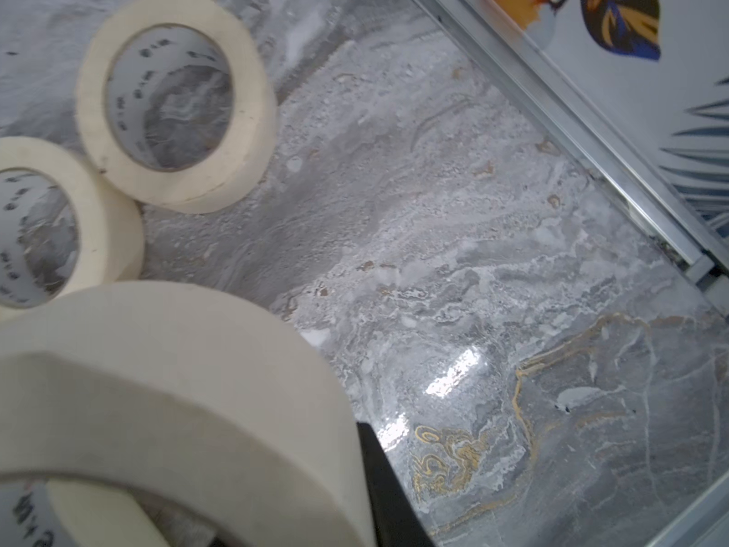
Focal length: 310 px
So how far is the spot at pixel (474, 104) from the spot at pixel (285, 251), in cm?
around 16 centimetres

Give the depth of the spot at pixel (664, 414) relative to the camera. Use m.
around 0.23 metres

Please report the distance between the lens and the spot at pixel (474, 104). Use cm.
around 22 centimetres

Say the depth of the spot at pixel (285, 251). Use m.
around 0.21 metres

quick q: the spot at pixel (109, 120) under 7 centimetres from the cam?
no

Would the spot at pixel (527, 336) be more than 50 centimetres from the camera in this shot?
no

